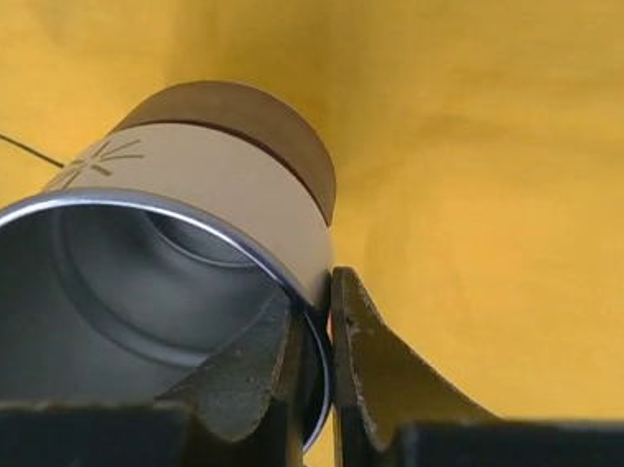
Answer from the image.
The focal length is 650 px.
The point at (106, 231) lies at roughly 17.1cm from the camera.
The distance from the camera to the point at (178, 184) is 12.1cm.
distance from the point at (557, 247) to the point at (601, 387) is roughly 7.5cm
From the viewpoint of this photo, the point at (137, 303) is 17.3cm away.
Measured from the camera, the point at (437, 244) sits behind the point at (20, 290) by 8.6cm.
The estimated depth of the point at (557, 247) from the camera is 22.5cm.
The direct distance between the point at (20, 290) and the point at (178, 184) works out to 5.3cm.
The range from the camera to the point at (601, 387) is 26.2cm.
